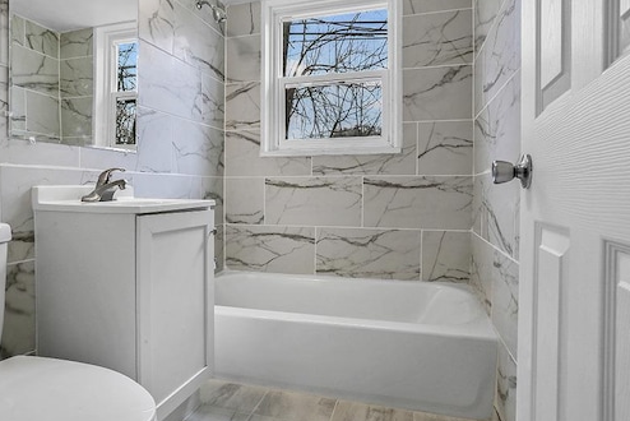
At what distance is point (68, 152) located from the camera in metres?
1.55

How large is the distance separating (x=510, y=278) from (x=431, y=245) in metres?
1.03

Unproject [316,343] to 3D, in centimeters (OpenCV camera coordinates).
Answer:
(0, 60, 187)

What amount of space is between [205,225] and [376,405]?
44.0 inches

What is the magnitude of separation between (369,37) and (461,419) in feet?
7.46

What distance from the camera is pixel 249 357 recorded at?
6.43 feet

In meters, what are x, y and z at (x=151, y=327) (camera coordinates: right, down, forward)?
(-0.54, 0.38, 1.32)

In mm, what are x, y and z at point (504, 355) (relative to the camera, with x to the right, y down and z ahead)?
(728, 560, 1667)

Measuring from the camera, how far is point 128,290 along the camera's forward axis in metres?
1.27

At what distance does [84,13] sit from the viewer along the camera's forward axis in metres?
1.62

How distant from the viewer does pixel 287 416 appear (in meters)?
1.80

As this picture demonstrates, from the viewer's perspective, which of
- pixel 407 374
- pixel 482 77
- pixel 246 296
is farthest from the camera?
pixel 246 296

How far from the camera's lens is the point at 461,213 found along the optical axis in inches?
101

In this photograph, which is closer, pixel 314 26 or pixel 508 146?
pixel 508 146

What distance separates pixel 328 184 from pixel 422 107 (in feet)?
2.49

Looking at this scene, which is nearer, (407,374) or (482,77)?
(407,374)

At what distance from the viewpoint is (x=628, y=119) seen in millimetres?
425

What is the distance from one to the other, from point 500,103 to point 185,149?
169 centimetres

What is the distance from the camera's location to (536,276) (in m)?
0.78

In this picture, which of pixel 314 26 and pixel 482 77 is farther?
pixel 314 26

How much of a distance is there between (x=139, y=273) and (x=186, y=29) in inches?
67.6

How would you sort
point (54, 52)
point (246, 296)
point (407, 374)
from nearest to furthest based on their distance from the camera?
1. point (54, 52)
2. point (407, 374)
3. point (246, 296)

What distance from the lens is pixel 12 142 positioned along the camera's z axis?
1.32 metres
